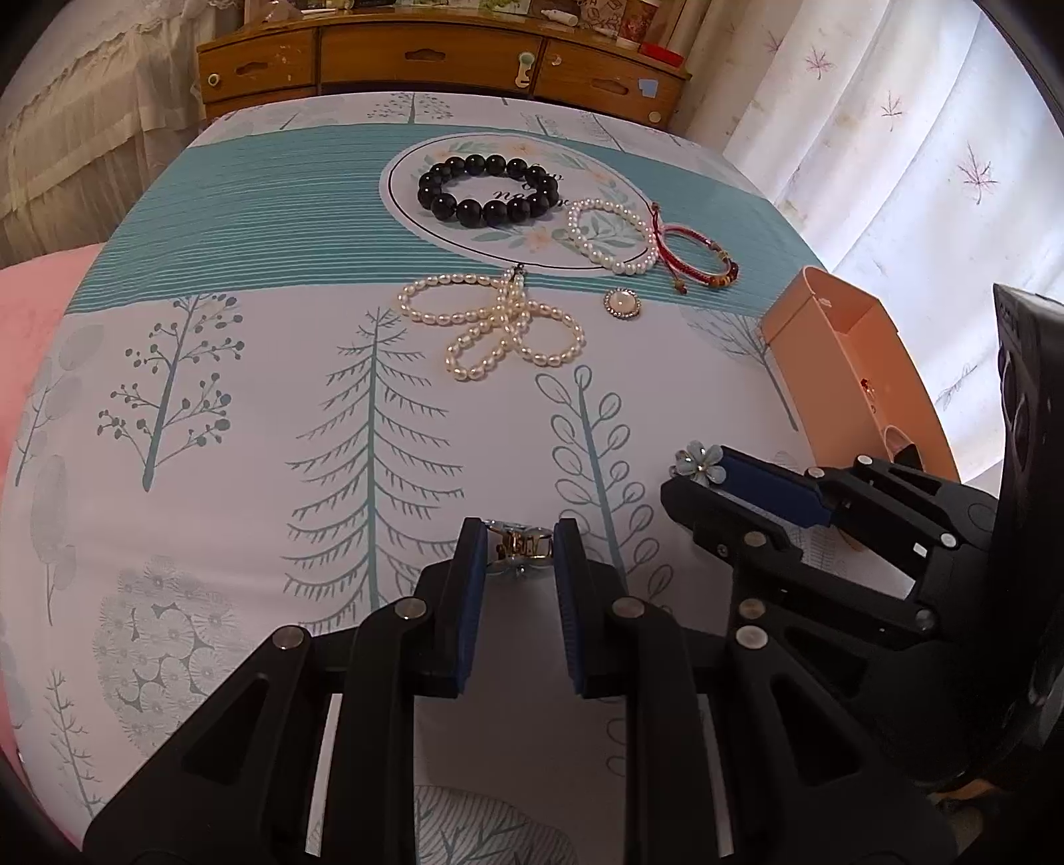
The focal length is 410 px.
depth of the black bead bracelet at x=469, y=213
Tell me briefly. About 210 mm.
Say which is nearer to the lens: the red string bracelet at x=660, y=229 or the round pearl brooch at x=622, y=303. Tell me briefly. It's the round pearl brooch.
